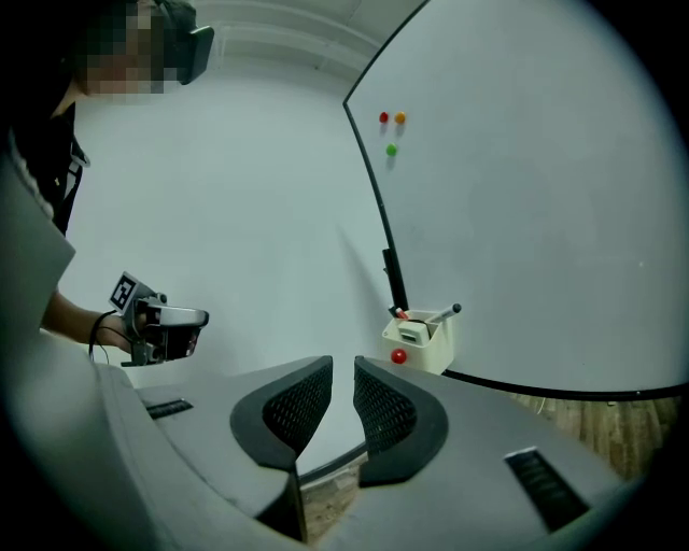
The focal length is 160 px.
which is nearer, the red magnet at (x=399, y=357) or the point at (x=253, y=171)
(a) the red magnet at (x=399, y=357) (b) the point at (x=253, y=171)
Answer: a
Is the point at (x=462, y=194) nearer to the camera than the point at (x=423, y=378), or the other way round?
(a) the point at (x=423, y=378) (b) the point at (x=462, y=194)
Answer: a
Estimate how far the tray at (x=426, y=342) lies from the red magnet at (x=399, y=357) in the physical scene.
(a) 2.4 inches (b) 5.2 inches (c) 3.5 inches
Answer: a
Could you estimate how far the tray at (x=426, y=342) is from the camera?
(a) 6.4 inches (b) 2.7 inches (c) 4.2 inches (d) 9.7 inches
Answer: d
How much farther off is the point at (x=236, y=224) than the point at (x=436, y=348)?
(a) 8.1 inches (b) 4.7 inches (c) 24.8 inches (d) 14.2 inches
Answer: d
